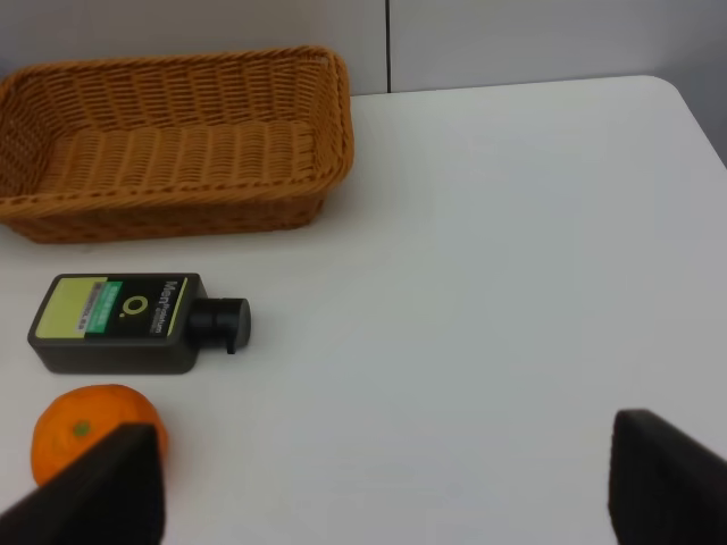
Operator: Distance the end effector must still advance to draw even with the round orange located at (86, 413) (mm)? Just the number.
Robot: 216
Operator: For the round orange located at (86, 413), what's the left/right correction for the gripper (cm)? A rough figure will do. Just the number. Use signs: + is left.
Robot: +15
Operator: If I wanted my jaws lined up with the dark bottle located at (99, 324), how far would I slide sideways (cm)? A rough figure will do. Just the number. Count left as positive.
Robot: +17
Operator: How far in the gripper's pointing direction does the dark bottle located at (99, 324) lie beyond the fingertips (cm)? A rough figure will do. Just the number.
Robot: 29
